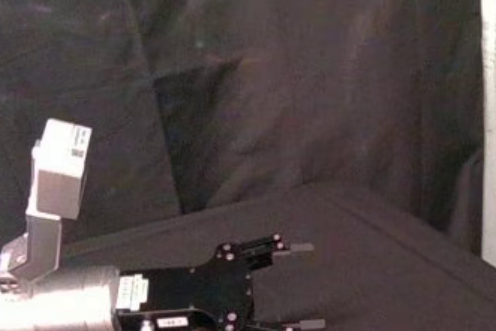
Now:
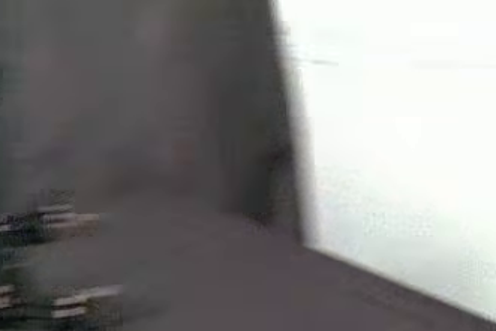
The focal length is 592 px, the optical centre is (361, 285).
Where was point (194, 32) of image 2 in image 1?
[398, 33]
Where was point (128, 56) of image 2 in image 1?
[336, 58]
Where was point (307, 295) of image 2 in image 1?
[485, 320]
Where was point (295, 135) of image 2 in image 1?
[485, 129]
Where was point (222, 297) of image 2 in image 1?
[405, 311]
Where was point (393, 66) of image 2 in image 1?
out of view
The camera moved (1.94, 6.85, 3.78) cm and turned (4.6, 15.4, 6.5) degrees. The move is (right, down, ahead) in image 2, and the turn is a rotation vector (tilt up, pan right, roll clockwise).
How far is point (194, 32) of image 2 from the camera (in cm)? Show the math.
Same point in image 1: (398, 33)
Lens distortion: small
Corrected for the turn = (398, 33) rotated by (-4.6, -15.4, -6.5) degrees = (212, 88)
Shift in y = 88 - 32 = 56 px
Pixels from centre = 88 - 285 = -197 px
Depth = (focal length * move down - pixels from centre * move ahead) / shift = (592 * 6.85 - (-197) * 3.78) / 56 = (4055.2 - (-744.66)) / 56 = 4799.86 / 56 = 85.7 cm
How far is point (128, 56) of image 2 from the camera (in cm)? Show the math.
Same point in image 1: (336, 58)
Lens distortion: small
Corrected for the turn = (336, 58) rotated by (-4.6, -15.4, -6.5) degrees = (150, 114)
Shift in y = 114 - 56 = 58 px
Pixels from centre = 114 - 285 = -171 px
Depth = (focal length * move down - pixels from centre * move ahead) / shift = (592 * 6.85 - (-171) * 3.78) / 58 = (4055.2 - (-646.38)) / 58 = 4701.58 / 58 = 81.1 cm
